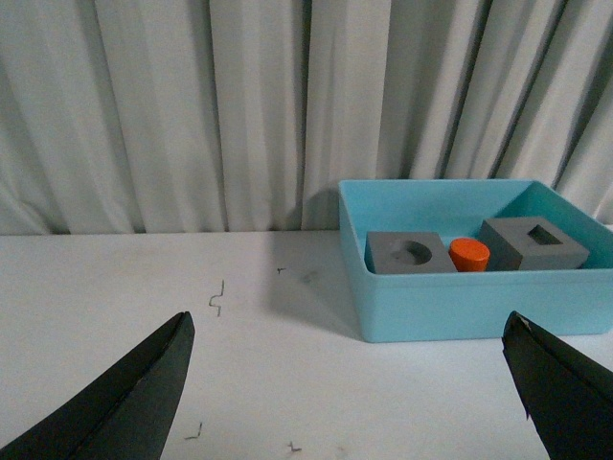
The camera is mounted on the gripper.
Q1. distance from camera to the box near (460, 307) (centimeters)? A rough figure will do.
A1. roughly 40 centimeters

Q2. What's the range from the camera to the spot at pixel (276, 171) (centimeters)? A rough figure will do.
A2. roughly 58 centimeters

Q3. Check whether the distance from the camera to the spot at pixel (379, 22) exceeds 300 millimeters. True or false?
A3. true

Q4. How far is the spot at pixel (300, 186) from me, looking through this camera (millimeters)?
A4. roughly 597 millimeters

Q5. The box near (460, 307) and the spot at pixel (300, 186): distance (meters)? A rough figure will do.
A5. roughly 0.30 meters

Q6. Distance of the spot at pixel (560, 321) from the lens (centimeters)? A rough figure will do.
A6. roughly 43 centimeters

